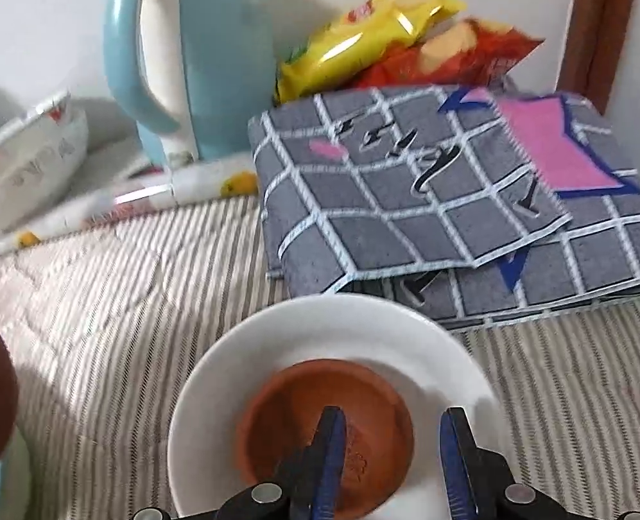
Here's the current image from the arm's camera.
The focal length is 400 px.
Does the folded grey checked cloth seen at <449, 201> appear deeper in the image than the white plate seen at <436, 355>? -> Yes.
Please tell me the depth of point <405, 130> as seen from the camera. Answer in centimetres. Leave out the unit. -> 25.2
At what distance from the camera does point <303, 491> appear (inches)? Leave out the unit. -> 2.9
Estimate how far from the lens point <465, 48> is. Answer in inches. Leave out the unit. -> 9.8
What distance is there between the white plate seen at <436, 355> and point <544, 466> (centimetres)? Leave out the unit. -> 8.7
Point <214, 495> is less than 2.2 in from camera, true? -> No.
